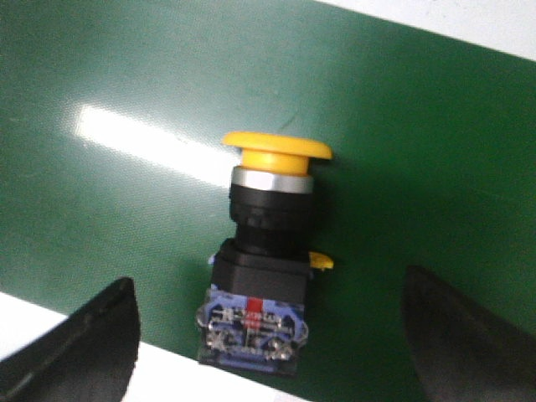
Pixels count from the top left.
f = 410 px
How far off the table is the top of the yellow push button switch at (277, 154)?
3.3 centimetres.
